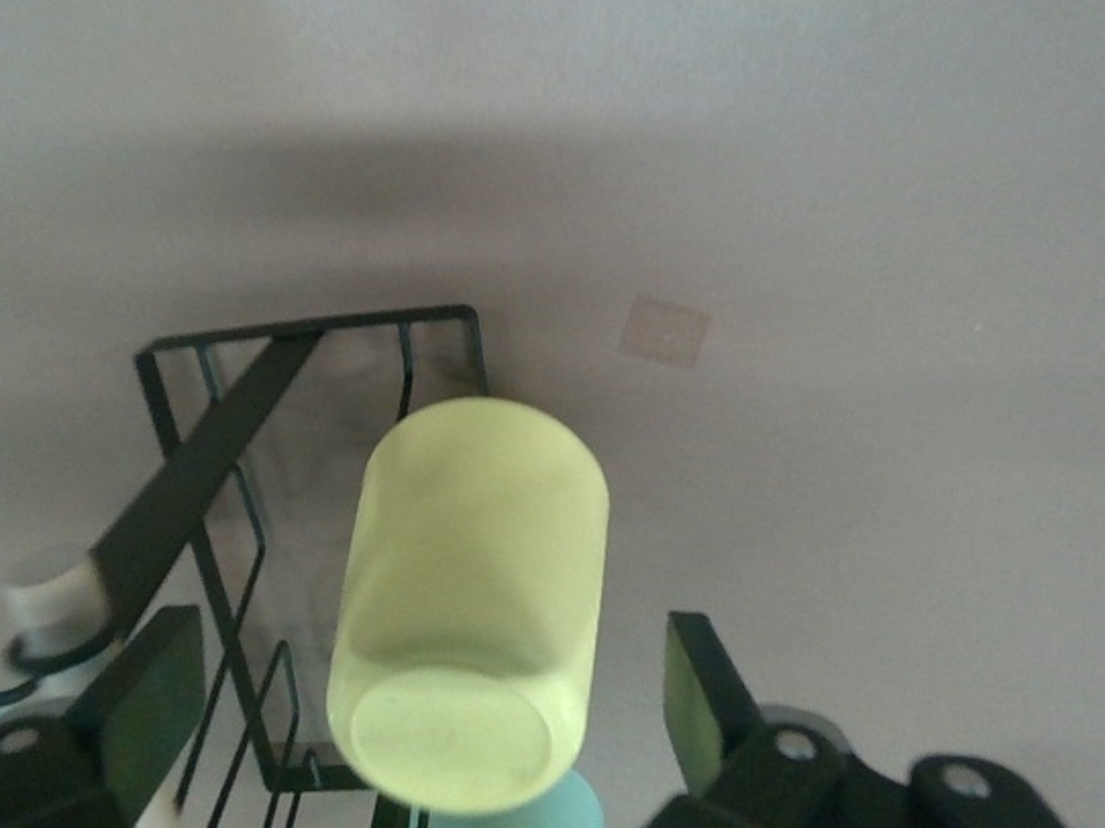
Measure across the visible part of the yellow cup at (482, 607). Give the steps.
Physical span ≈ 6.1 cm
Endpoints: (346, 586), (595, 625)
Span in pixels = √((595 − 346)² + (625 − 586)²) = 252 px
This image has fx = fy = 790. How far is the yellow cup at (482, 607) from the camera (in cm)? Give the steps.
Distance = focal length × physical span / span in pixels = 790 × 6.1 / 252 = 19.1 cm
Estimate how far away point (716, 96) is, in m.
0.268
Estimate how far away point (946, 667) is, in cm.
34.4
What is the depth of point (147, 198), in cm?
28.8
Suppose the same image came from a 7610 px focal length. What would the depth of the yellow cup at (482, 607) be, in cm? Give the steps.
Distance = focal length × physical span / span in pixels = 7610 × 6.1 / 252 = 184.2 cm
